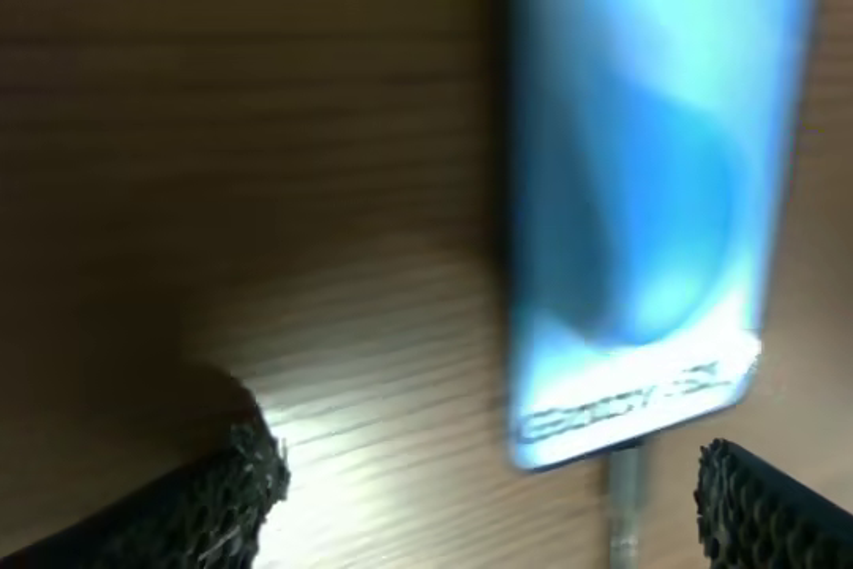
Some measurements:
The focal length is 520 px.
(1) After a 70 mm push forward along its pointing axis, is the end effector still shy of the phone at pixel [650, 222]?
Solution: nope
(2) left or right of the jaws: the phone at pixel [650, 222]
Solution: right
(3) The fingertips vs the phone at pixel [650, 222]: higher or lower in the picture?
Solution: lower
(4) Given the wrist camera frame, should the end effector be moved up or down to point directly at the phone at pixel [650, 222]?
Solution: up
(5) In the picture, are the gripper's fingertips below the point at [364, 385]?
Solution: yep
